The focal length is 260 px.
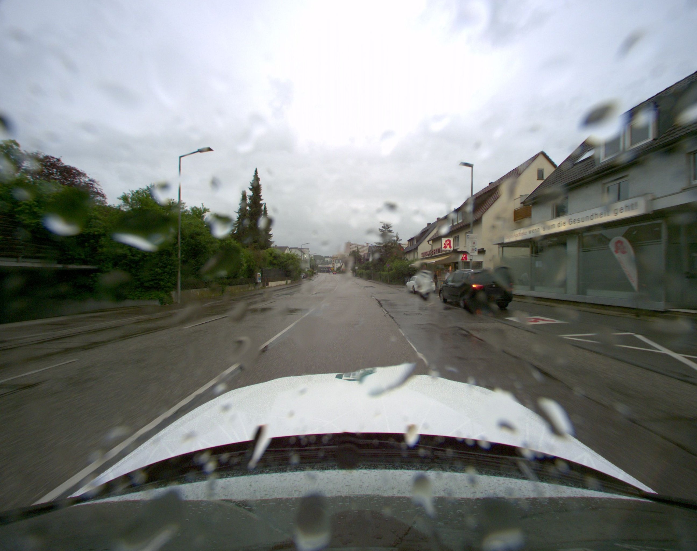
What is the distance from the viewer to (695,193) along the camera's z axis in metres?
6.80

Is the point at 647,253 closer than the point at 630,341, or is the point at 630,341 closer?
the point at 630,341

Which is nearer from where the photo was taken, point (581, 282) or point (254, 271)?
point (581, 282)

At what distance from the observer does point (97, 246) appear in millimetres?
13683

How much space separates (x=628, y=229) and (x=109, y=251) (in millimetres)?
23497

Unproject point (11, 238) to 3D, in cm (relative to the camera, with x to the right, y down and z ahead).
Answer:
(-1550, -159, 1184)

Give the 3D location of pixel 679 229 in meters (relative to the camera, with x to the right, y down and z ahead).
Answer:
(11.36, -1.52, 9.10)

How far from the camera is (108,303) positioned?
1369cm

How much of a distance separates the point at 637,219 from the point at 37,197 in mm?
26406

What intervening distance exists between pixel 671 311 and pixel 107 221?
86.2ft

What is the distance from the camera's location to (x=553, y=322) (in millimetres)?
7529

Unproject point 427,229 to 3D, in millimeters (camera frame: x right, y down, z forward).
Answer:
(13040, -7803, 46115)

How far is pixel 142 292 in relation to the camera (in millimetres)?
13736

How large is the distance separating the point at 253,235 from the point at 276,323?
30636 mm

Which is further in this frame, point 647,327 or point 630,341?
point 647,327

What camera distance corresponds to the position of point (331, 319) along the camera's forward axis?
29.8 ft

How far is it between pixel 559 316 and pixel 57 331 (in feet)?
49.9

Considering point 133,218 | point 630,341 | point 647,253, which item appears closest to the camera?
point 630,341

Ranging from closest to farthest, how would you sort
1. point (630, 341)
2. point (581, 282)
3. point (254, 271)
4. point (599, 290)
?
point (630, 341)
point (599, 290)
point (581, 282)
point (254, 271)

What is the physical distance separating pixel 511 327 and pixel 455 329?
161 cm

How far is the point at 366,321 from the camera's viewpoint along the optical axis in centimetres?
875

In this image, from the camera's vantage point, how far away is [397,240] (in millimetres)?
60009

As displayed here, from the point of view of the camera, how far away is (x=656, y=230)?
9.84 metres
